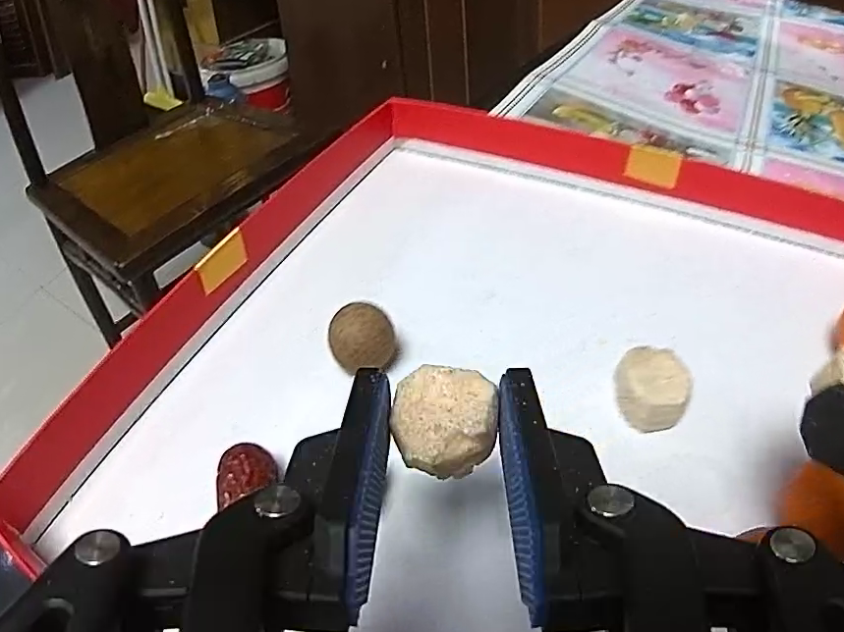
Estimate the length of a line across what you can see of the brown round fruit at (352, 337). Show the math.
Actual span ≈ 2.1 cm
Edge pixels: (328, 341), (394, 332)
Span in pixels = √((394 - 328)² + (341 - 332)²) = 67 px
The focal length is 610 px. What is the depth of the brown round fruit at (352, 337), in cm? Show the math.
Distance = focal length × actual span / span in pixels = 610 × 2.1 / 67 = 19.1 cm
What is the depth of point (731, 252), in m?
0.246
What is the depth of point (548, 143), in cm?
28.2
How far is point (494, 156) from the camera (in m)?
0.296
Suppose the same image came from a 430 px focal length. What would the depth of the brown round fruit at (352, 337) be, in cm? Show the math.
Distance = focal length × actual span / span in pixels = 430 × 2.1 / 67 = 13.5 cm
